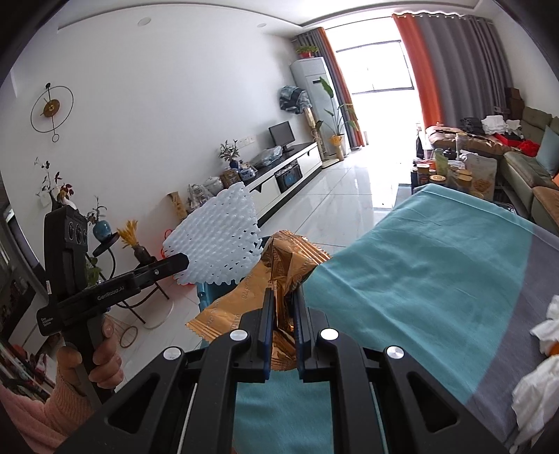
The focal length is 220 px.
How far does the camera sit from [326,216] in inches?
71.75

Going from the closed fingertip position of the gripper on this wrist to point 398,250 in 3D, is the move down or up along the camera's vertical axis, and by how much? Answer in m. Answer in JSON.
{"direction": "up", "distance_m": 0.026}

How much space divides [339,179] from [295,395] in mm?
2499

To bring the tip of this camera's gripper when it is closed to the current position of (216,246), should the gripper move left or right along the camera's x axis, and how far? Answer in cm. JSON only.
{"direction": "left", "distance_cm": 7.6}

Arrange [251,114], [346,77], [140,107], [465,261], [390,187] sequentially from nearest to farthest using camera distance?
[465,261] → [140,107] → [390,187] → [251,114] → [346,77]

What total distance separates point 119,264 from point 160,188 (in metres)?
0.722

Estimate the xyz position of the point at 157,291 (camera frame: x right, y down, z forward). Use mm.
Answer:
(-1102, 441, 1647)

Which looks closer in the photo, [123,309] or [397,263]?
[397,263]

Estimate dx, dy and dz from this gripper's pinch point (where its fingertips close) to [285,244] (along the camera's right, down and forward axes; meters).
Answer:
(0.001, -0.035, 0.005)

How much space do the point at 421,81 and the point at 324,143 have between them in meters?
1.896

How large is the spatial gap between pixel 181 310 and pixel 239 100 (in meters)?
2.249

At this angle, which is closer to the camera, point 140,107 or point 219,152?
point 140,107

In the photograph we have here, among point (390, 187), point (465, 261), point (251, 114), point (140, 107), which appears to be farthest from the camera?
point (251, 114)

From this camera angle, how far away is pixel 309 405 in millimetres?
131

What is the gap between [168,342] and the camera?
1175 mm

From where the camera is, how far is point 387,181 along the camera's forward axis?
2.024 meters

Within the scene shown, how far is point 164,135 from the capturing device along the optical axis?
1.517 m

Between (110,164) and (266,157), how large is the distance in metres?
1.609

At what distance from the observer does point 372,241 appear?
0.259 m

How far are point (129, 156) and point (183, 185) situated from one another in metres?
0.588

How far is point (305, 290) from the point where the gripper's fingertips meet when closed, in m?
0.108

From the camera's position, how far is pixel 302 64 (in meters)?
2.408

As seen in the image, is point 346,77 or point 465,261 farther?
point 346,77

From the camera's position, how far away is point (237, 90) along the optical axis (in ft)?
6.570

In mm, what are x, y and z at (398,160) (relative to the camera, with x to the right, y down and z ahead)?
(1528, -1070, 2396)

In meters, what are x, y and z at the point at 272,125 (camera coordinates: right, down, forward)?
(-0.122, -1.523, 2.524)

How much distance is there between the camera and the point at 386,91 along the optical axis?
2573 mm
